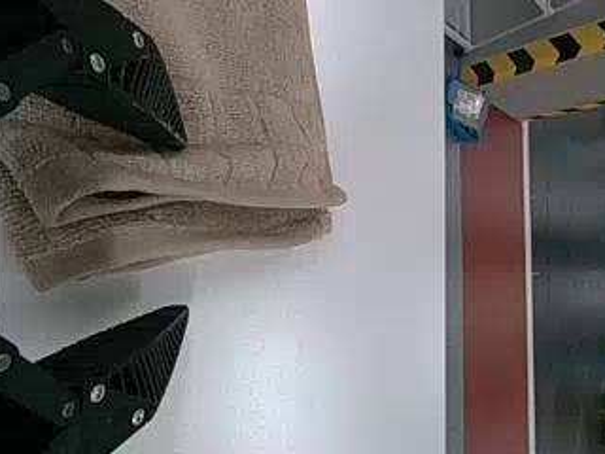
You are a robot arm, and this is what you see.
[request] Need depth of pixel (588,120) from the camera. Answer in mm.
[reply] The camera is 3767 mm from pixel (588,120).
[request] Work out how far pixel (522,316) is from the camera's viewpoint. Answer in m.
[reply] Somewhere near 2.545 m.
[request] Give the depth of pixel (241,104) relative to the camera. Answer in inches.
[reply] It's roughly 9.6 in from the lens.
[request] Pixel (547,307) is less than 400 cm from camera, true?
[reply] yep
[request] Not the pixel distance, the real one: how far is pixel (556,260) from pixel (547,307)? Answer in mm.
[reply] ~423 mm
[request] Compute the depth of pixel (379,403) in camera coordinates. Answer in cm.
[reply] Pixel (379,403) sits about 31.1 cm away.
